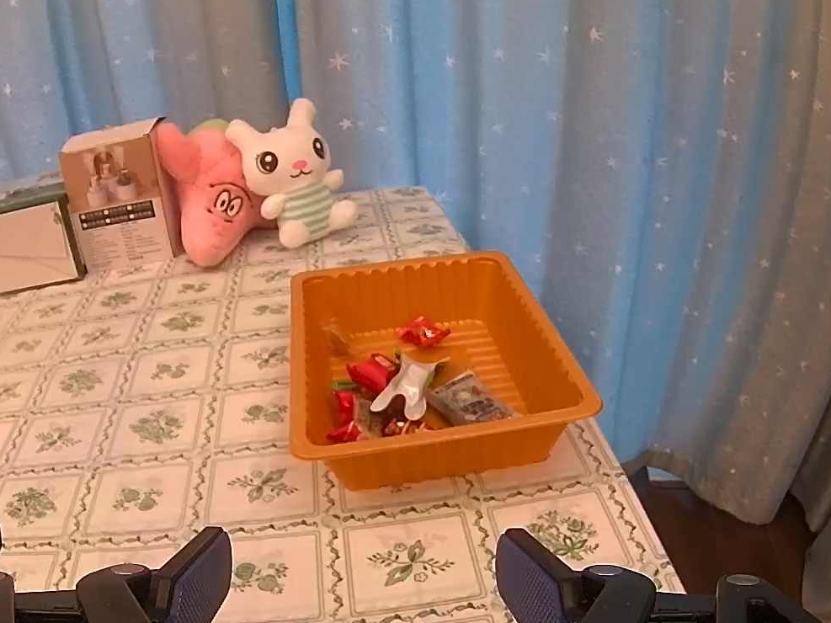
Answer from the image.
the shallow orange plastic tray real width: 21.2 centimetres
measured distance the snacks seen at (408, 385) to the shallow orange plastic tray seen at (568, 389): 12.8 centimetres
